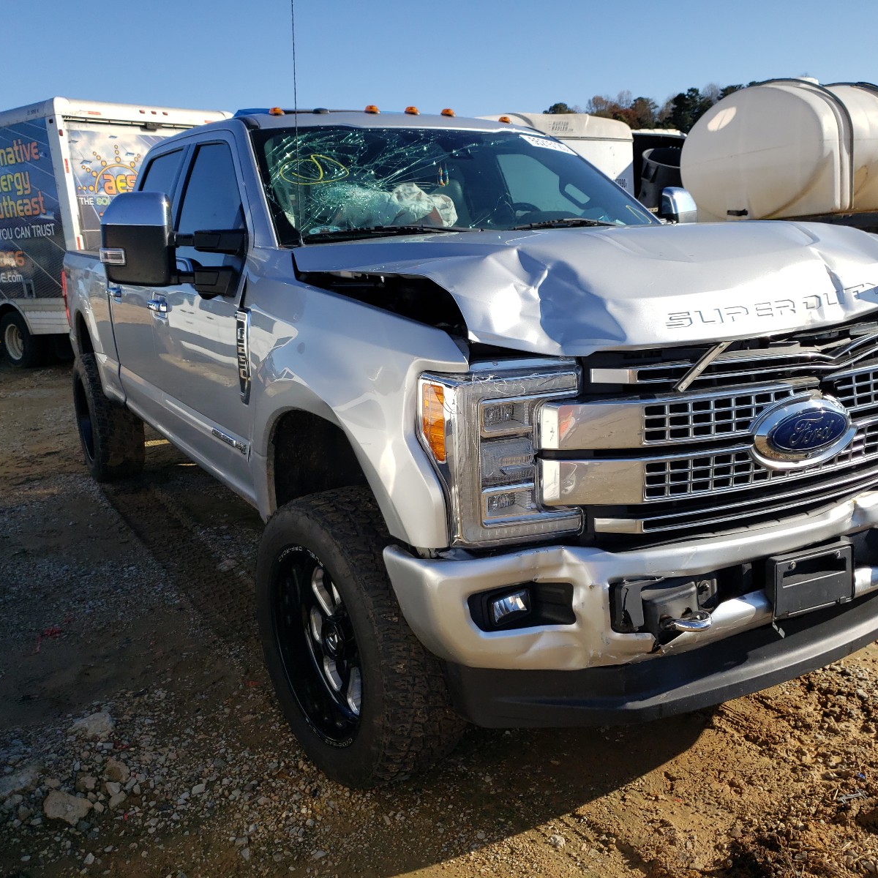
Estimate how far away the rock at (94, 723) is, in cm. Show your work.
Endpoints: (69, 732), (110, 715)
Real size: about 15.4 cm
Apparent size = sqrt((110 - 69)^2 + (732 - 715)^2) = 44 px
Focal length: about 900 px
Distance = focal length * real size / apparent size = 900 * 15.4 / 44 = 315.0 cm
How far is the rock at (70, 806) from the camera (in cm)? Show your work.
Endpoints: (44, 800), (87, 814)
Real size: about 13.3 cm
Apparent size = sqrt((87 - 44)^2 + (814 - 800)^2) = 45 px
Distance = focal length * real size / apparent size = 900 * 13.3 / 45 = 266.0 cm
